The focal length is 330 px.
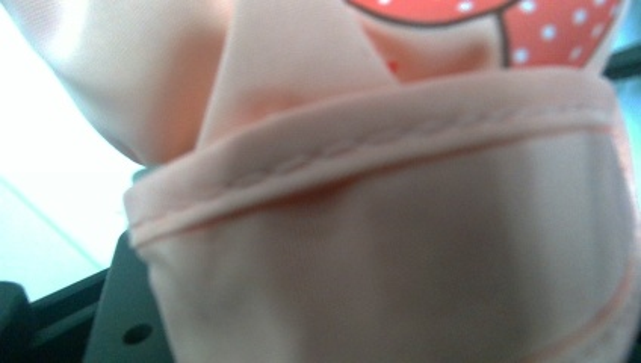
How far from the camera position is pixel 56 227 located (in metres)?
0.205

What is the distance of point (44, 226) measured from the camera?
0.671 ft

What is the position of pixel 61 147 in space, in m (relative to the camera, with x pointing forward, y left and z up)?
(0.217, 0.173, 0.023)

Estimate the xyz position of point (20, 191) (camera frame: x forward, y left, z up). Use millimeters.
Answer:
(209, 193, -6)

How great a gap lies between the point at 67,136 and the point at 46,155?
17 millimetres

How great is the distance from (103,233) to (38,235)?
0.039 metres

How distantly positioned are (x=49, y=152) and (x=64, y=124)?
20mm

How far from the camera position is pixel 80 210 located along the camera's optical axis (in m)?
0.208

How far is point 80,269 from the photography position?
7.78 inches

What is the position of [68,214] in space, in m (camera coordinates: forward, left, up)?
(0.208, 0.161, -0.021)

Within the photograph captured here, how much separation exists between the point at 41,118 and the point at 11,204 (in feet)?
0.196

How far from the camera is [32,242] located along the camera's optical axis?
201mm

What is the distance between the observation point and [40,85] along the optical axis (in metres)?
0.226

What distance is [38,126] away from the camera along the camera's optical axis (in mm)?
220

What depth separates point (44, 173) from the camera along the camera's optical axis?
0.213 m

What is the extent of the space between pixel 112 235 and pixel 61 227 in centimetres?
3.3

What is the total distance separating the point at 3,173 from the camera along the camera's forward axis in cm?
21.1
